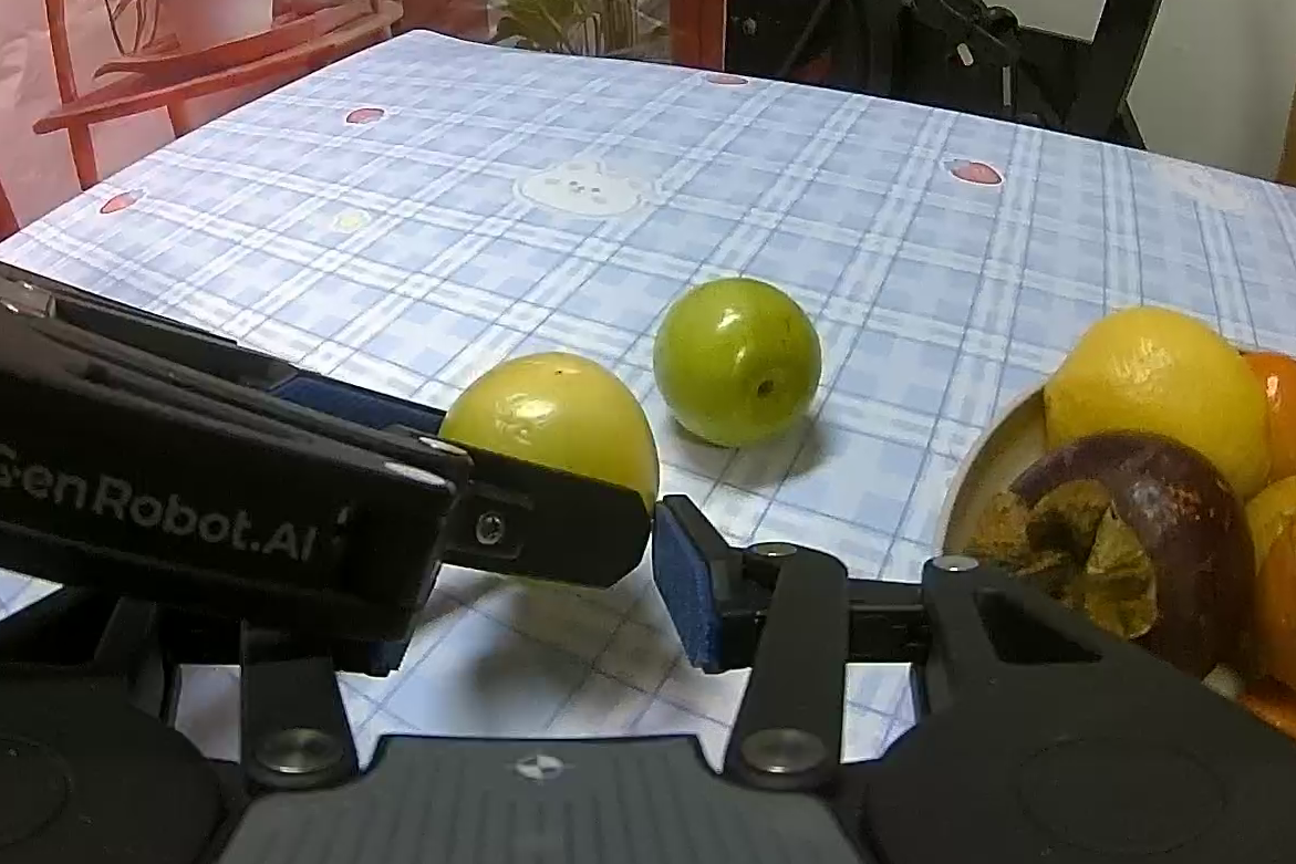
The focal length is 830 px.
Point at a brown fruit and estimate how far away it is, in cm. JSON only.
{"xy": [1175, 500], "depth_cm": 10.7}
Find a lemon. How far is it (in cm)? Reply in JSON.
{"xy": [1157, 371], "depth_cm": 14.7}
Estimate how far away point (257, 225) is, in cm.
38.0
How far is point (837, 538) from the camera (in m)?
0.19
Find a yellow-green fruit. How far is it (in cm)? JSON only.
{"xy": [555, 410], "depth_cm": 13.9}
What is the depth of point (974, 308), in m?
0.26
